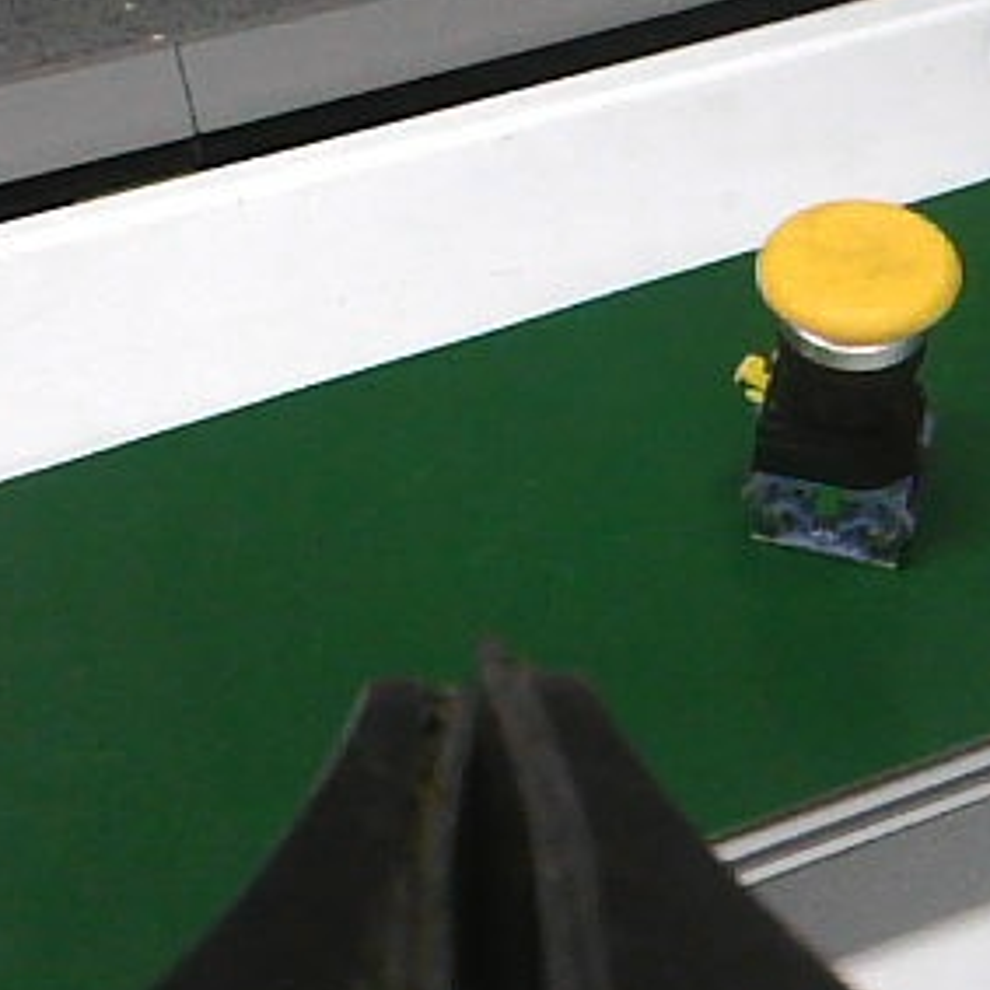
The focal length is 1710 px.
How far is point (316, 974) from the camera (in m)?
0.08
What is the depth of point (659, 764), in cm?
33.8
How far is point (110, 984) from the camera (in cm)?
31.8
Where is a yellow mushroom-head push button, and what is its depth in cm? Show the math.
Location: (855, 274)
Endpoints: (760, 361), (922, 391)
Size in the image = √((922 − 760)² + (391 − 361)²) = 165 px
Physical size ≈ 3.2 cm
Depth = focal length × physical size ÷ size in the image = 1710 × 3.2 ÷ 165 = 33.2 cm
